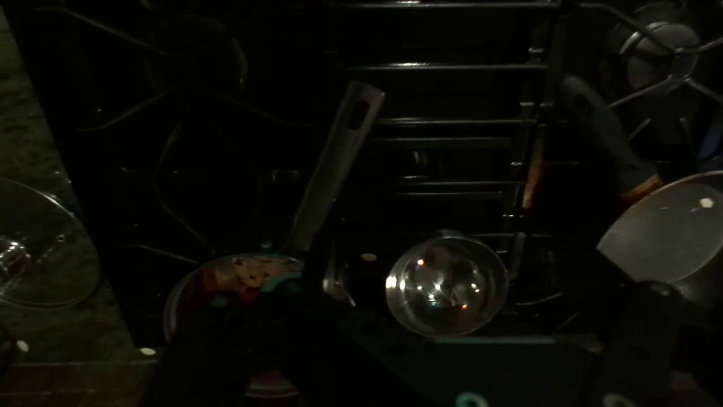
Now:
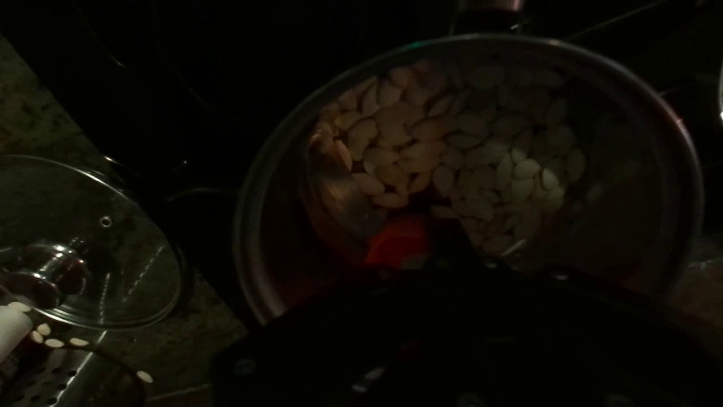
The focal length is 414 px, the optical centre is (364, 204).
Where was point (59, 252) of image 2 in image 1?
[12, 246]
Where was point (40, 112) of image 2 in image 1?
[43, 160]
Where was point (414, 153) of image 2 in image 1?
[268, 265]
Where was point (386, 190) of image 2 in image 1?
[250, 276]
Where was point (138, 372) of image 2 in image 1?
[18, 341]
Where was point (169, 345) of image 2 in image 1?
[57, 326]
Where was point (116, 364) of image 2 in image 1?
[2, 330]
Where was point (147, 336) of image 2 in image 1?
[42, 315]
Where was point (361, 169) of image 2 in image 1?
[240, 263]
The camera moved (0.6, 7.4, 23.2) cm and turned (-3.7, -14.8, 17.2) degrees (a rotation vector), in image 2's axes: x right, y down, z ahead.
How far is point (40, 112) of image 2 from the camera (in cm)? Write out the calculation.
Same point in image 1: (43, 160)
Lens distortion: small
Corrected for the turn = (43, 160) rotated by (3.7, 14.8, -17.2) degrees = (184, 210)
Shift in x = 184 − 40 = 144 px
Pixels from centre = 184 − 364 = -180 px
Depth = (focal length × move right − pixels from centre × move ahead) ÷ shift = (414 × 0.6 − (-180) × 23.2) ÷ 144 = (248.4 − (-4176)) ÷ 144 = 4424.4 ÷ 144 = 30.7 cm
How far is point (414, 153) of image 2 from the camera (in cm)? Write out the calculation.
Same point in image 1: (268, 265)
Lens distortion: small
Corrected for the turn = (268, 265) rotated by (3.7, 14.8, -17.2) degrees = (393, 246)
Shift in y = 246 − 153 = 93 px
Pixels from centre = 246 − 204 = 42 px
Depth = (focal length × move down − pixels from centre × move ahead) ÷ shift = (414 × 7.4 − 42 × 23.2) ÷ 93 = (3063.6 − 974.4) ÷ 93 = 2089.2 ÷ 93 = 22.5 cm
